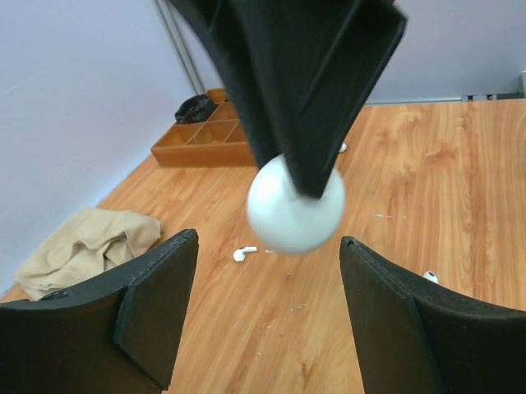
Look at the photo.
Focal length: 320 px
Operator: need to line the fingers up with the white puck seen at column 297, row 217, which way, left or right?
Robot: right
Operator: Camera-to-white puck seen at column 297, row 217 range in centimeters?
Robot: 13.7 cm
